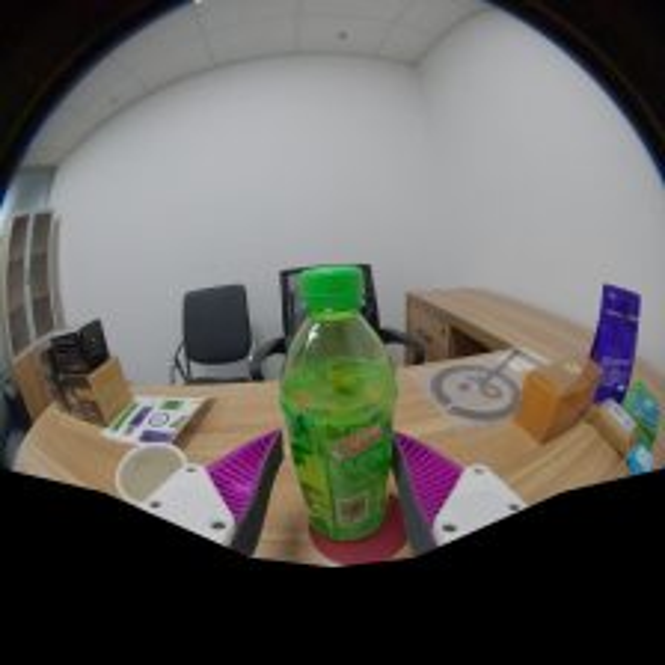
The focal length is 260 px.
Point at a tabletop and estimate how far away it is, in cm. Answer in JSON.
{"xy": [209, 434], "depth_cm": 29.8}
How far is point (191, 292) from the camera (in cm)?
122.6
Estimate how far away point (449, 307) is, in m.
0.88
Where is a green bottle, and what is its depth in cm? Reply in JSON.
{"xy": [339, 417], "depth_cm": 10.0}
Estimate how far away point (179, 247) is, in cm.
136.2
